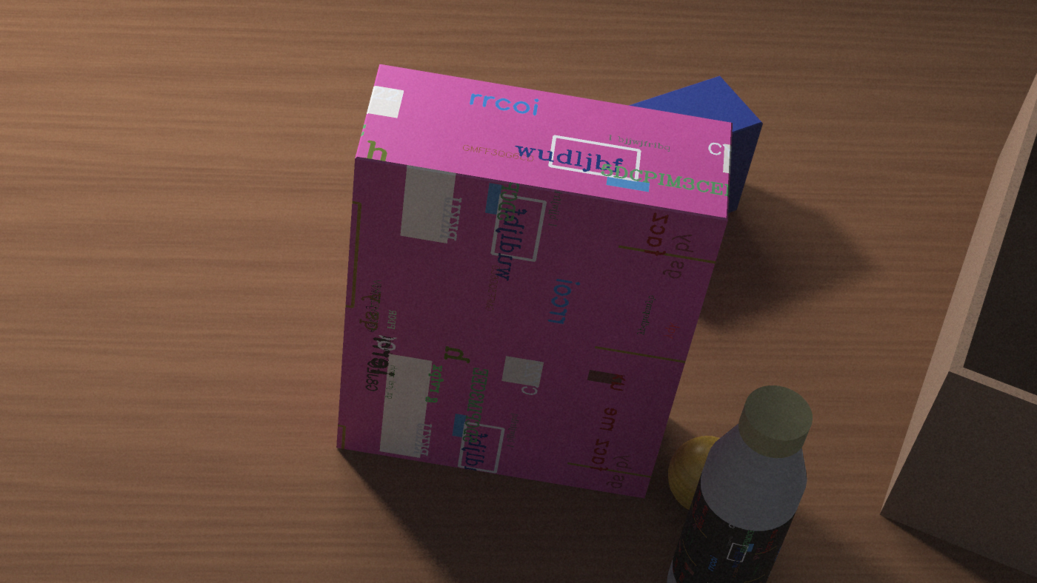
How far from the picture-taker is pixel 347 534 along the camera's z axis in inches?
33.82

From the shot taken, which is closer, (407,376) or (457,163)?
(457,163)

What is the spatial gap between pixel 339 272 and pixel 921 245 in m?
0.347

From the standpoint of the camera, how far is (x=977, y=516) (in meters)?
0.876

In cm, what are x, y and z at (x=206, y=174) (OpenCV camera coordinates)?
(-18.1, -6.8, 100.9)

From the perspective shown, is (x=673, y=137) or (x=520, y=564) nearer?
(x=673, y=137)

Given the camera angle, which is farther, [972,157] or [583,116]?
[972,157]

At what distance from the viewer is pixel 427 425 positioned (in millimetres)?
868

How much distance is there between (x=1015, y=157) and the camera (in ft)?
3.066

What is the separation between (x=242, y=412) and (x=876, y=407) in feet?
1.122

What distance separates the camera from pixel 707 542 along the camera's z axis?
80.5 cm

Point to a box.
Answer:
(524, 277)

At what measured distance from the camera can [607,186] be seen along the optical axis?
74.2 centimetres

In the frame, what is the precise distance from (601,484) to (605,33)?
1.188ft

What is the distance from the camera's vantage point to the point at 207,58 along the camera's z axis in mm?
1074

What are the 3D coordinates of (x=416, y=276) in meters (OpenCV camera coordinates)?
(-0.046, -0.007, 0.787)

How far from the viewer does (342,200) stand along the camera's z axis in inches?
39.69

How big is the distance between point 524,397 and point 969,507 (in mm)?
232
